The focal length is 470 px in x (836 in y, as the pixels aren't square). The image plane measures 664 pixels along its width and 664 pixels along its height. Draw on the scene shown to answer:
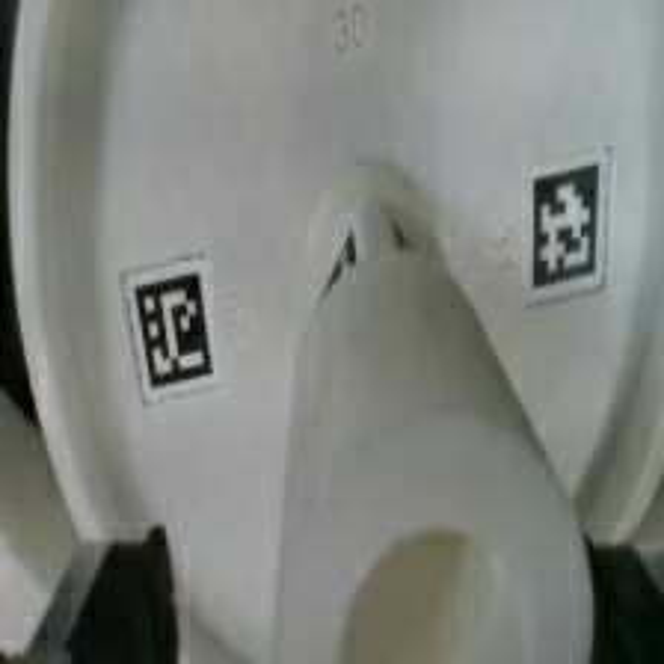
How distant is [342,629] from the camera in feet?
0.20

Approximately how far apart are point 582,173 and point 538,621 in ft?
0.35

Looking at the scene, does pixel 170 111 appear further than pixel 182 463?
No

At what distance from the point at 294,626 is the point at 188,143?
0.330 feet

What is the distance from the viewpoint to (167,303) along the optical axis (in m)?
0.15

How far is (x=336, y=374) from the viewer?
7.1 cm

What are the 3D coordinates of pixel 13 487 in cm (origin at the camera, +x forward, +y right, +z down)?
(15.0, -10.4, 2.9)

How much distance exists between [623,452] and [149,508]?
0.16 metres

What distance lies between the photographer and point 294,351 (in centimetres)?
15.2

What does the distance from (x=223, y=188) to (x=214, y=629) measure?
0.304 feet

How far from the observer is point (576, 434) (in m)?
0.16

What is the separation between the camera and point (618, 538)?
0.16m

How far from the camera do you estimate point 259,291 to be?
148 mm

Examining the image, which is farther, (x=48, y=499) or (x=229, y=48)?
(x=48, y=499)

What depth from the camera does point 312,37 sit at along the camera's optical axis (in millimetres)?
133

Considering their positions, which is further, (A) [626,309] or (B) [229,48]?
(A) [626,309]

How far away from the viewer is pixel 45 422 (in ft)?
0.46

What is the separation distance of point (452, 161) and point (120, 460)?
120 millimetres

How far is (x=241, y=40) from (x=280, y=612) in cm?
9.9

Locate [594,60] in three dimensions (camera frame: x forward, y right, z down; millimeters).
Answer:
(137, 75, -44)

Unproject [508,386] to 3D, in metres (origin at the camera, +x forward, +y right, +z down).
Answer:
(0.069, 0.025, 0.005)
